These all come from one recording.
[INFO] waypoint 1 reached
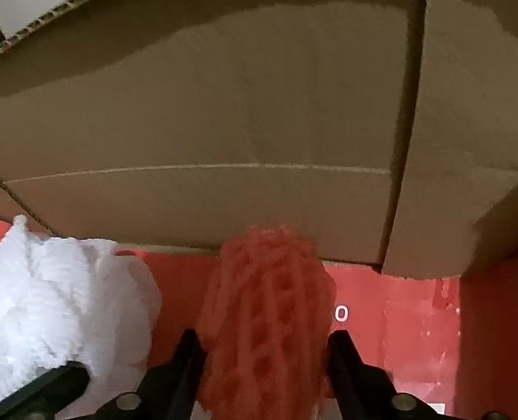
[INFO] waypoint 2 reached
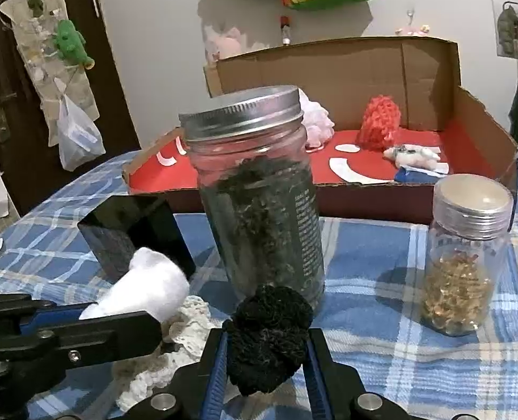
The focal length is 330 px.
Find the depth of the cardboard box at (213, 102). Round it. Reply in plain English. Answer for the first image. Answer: 3 inches, roughly.
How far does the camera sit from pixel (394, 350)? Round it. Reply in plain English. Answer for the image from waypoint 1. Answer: Close to 6 inches.
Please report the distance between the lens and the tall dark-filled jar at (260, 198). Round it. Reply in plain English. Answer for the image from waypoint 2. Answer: Approximately 6 inches.
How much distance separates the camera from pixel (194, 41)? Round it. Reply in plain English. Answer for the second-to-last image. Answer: Around 3 inches.
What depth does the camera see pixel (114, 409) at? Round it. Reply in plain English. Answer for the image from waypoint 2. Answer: Somewhere near 6 inches.
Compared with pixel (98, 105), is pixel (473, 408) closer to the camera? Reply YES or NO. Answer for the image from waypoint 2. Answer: YES
